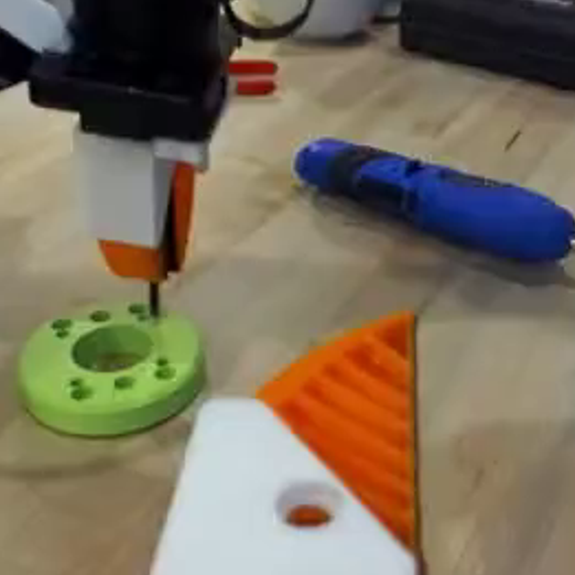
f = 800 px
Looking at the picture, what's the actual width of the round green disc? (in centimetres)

approximately 8.5 cm

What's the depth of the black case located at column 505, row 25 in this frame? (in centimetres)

approximately 78.0 cm

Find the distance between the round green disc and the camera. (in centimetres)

approximately 41.6 cm

